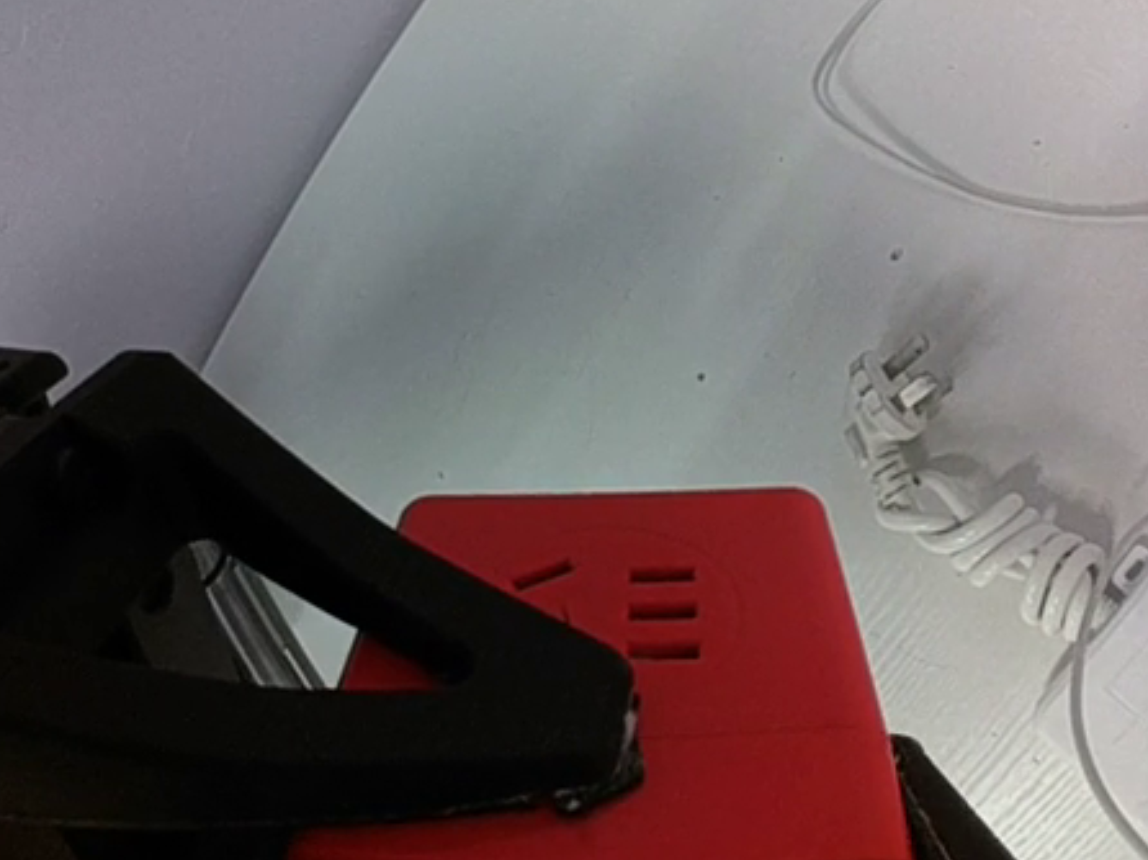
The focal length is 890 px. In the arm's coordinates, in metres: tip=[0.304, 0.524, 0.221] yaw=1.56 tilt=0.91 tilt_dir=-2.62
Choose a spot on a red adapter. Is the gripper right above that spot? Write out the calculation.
Red adapter: at (758, 853)
Where the gripper would land: (593, 803)
Gap right in the image: about 0.027 m
Gap up in the image: about 0.001 m
Image right, in the arm's axes = (cos(yaw), sin(yaw)) = (cos(1.56), sin(1.56)) = (0.011, 1.000)
Image up, in the arm's axes = (-sin(yaw), cos(yaw)) = (-1.000, 0.011)
Move = gap right * image right + gap up * image up = 0.027 * (0.011, 1.000) + 0.001 * (-1.000, 0.011) = (-0.001, 0.027) m
New position = tip + move = (0.304, 0.524) + (-0.001, 0.027) = (0.303, 0.551) m
Distance to move = sqrt((-0.001)^2 + 0.027^2) = 0.027 m
Lined up (within 0.02 m)? 0.027 >= 0.02, so no
